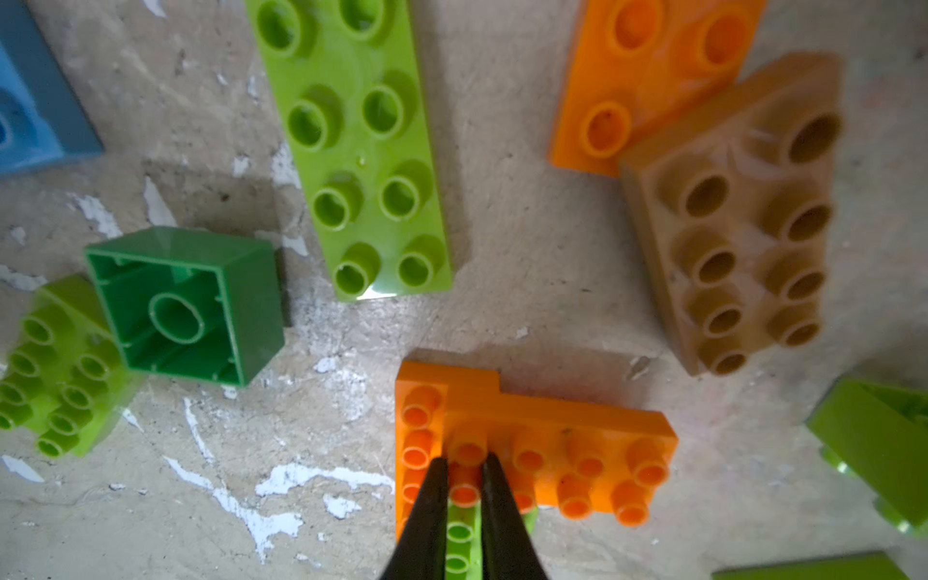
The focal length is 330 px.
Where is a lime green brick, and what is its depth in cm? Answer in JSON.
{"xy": [336, 49], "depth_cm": 6.5}
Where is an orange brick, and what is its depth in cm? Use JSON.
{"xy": [659, 53], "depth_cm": 6.1}
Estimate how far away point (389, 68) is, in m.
0.065
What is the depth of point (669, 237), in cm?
6.5
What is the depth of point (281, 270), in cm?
9.6
